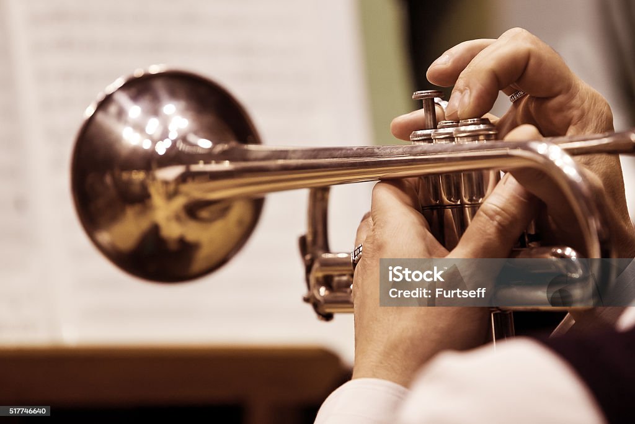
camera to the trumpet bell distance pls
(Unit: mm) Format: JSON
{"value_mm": 631}
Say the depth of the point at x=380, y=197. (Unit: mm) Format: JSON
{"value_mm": 496}
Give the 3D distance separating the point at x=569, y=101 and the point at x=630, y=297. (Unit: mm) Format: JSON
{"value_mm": 101}
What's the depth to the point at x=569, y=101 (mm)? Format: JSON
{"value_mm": 515}
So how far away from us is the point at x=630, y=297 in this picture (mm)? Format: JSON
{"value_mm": 466}
